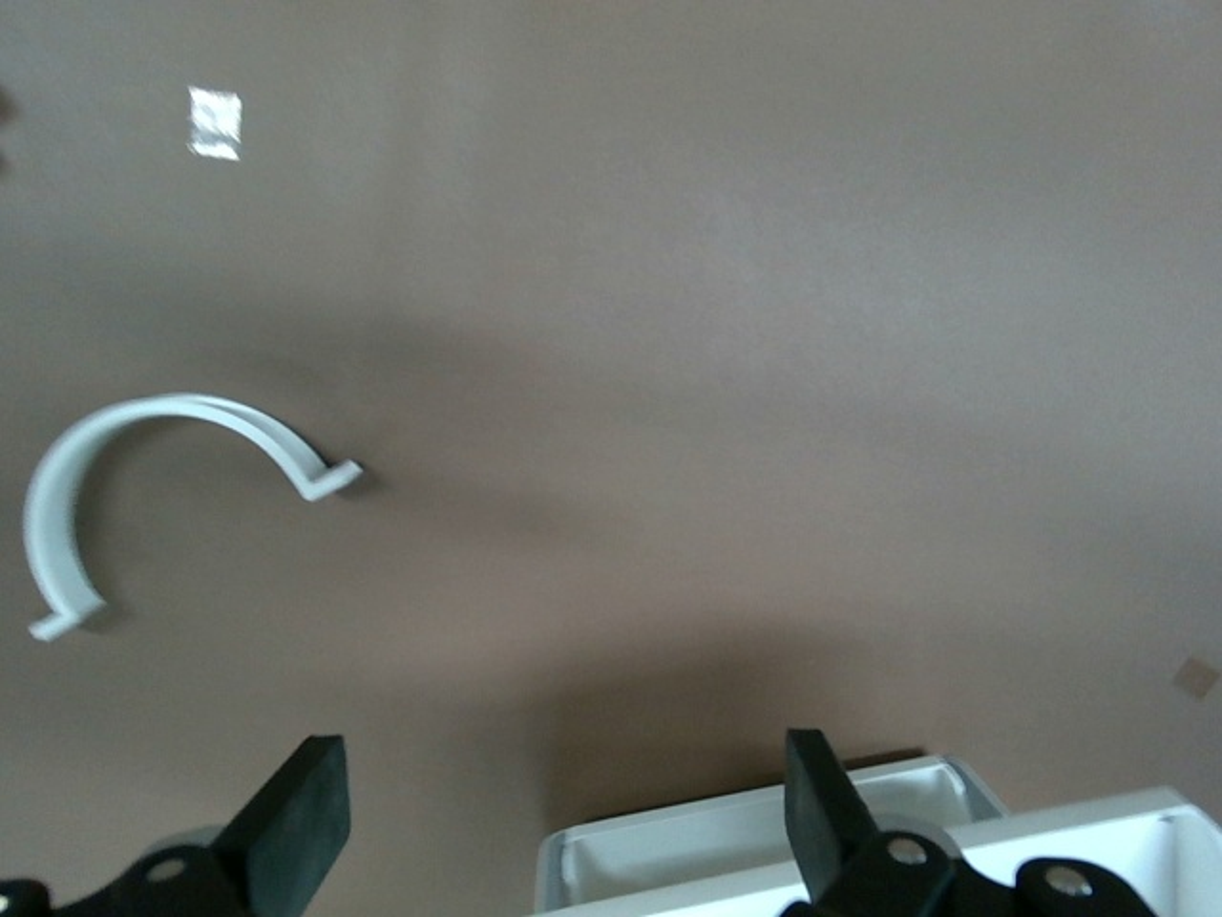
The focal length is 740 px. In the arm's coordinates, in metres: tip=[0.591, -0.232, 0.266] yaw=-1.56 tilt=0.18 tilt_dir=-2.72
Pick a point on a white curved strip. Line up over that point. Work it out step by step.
White curved strip: at (62, 480)
Where the gripper would land: (565, 458)
Offset right in the picture ≈ -0.272 m
Offset up in the picture ≈ 0.001 m
Picture right, in the arm's axes = (cos(yaw), sin(yaw)) = (cos(-1.56), sin(-1.56)) = (0.011, -1.000)
Picture up, in the arm's axes = (-sin(yaw), cos(yaw)) = (1.000, 0.011)
Move = offset right × picture right + offset up × picture up = -0.272 × (0.011, -1.000) + 0.001 × (1.000, 0.011) = (-0.002, 0.272) m
Target = tip + move = (0.591, -0.232) + (-0.002, 0.272) = (0.589, 0.040) m
Distance to move = √((-0.002)² + 0.272²) = 0.272 m
Lined up to begin with (within 0.02 m)? 0.272 ≥ 0.02, so no
